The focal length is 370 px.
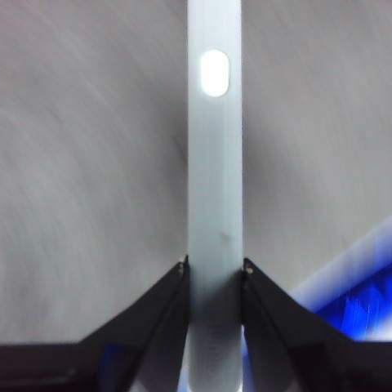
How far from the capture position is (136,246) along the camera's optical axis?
12.30 inches

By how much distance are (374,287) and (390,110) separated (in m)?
0.144

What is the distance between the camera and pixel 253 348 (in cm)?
10.7

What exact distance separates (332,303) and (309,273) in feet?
0.089

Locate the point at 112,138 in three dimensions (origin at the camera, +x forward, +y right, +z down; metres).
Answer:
(0.337, -0.075, -0.052)

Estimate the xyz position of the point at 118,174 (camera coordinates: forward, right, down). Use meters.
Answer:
(0.329, -0.068, -0.019)

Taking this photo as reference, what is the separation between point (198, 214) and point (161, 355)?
0.141ft

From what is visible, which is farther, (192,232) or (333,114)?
(333,114)

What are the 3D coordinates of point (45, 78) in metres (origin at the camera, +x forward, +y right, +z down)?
(0.363, -0.143, -0.112)

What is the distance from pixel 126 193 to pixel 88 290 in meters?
0.086

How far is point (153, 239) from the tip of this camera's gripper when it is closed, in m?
0.184

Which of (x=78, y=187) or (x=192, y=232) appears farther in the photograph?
(x=78, y=187)

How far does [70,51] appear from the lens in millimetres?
364

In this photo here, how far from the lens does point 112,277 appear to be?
31.0 centimetres

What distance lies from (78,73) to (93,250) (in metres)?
0.169

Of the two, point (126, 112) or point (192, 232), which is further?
point (126, 112)

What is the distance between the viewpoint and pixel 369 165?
29.3 centimetres

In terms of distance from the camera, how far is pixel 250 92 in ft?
1.062

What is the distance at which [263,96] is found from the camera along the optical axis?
12.63 inches

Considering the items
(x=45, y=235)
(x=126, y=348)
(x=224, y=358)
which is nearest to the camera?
(x=126, y=348)

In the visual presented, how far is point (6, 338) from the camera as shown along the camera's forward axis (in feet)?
1.031

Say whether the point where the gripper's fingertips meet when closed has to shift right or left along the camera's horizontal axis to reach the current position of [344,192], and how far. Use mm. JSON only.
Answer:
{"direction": "right", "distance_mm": 112}

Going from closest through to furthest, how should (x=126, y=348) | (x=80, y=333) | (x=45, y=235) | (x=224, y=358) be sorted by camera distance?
(x=126, y=348)
(x=224, y=358)
(x=80, y=333)
(x=45, y=235)

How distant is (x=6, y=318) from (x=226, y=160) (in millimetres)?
285

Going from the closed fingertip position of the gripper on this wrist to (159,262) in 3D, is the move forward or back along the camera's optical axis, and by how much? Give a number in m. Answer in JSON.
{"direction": "forward", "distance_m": 0.174}

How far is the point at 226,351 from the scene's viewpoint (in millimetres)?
115

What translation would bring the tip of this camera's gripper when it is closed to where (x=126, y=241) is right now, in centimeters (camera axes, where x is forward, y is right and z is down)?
(18.2, -6.5, 1.1)
